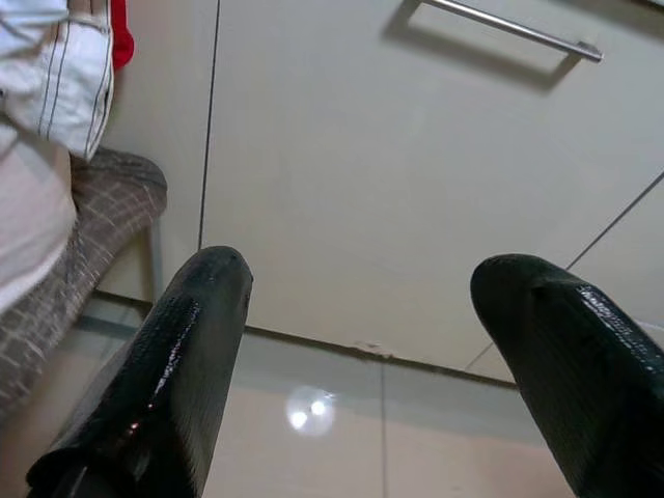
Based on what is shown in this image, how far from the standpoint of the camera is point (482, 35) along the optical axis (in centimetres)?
41.1

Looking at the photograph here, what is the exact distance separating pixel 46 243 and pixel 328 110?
0.314 meters

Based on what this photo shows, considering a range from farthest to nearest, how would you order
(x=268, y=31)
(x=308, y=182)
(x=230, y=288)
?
1. (x=308, y=182)
2. (x=268, y=31)
3. (x=230, y=288)

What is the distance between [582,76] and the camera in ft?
1.420

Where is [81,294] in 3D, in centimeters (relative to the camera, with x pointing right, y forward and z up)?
(-23.8, 40.2, -4.8)

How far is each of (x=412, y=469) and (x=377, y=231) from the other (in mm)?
481

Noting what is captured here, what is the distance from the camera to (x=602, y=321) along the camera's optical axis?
0.218 ft

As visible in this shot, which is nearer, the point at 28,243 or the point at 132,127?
the point at 28,243

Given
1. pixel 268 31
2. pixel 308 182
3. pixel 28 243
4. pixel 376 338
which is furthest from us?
pixel 376 338

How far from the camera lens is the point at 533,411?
3.18 inches

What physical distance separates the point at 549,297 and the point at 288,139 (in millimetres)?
476

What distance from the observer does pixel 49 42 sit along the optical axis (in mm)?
325

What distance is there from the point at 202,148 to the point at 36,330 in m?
0.284

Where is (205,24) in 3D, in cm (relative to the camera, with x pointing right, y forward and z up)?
(-12.9, 43.6, 22.8)

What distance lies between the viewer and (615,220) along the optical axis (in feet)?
1.845

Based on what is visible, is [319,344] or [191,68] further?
[319,344]

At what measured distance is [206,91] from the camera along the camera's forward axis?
48.8cm

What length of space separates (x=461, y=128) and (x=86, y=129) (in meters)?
0.384

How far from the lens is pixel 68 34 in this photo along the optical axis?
334mm

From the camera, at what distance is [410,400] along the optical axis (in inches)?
34.02

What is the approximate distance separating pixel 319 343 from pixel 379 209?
0.419 m

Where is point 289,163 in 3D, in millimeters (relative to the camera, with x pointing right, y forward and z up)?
(-52, 545, 104)

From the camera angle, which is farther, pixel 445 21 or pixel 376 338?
pixel 376 338
